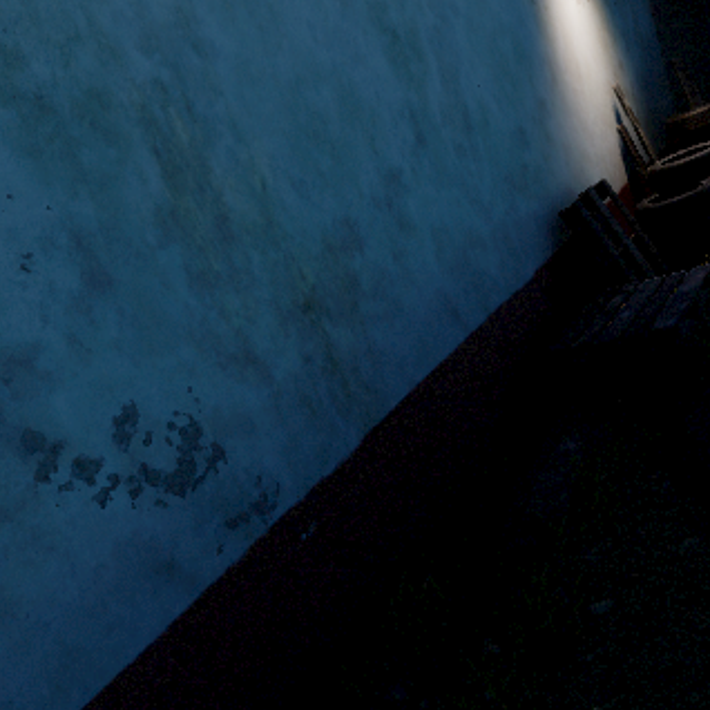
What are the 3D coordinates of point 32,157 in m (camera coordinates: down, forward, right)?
(-0.62, 2.37, -1.05)

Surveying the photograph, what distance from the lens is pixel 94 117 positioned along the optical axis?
2.60 meters

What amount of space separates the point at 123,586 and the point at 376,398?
5.44ft

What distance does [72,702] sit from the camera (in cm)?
203

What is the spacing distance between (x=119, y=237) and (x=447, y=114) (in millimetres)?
2772

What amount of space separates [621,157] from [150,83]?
5.81 m

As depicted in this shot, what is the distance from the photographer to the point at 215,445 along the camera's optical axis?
2695mm

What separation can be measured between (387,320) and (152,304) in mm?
1467

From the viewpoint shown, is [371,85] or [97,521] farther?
[371,85]

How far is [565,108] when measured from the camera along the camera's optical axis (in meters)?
6.45

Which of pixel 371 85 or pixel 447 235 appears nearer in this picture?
pixel 371 85

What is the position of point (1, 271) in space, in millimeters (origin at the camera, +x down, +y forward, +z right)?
(-243, 2187, -1090)

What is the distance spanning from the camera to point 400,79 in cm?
434

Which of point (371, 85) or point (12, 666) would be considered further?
point (371, 85)

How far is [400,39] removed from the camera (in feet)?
14.5

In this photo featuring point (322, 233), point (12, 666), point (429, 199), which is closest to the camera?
point (12, 666)

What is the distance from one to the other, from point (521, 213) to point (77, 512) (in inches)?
159

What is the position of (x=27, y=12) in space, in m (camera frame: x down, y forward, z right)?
(-1.10, 2.48, -1.09)

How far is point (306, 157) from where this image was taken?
351cm

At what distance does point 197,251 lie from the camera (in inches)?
112

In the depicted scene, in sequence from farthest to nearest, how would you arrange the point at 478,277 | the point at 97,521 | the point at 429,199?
the point at 478,277 > the point at 429,199 > the point at 97,521

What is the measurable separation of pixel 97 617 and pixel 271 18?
108 inches

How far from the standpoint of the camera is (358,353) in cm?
352
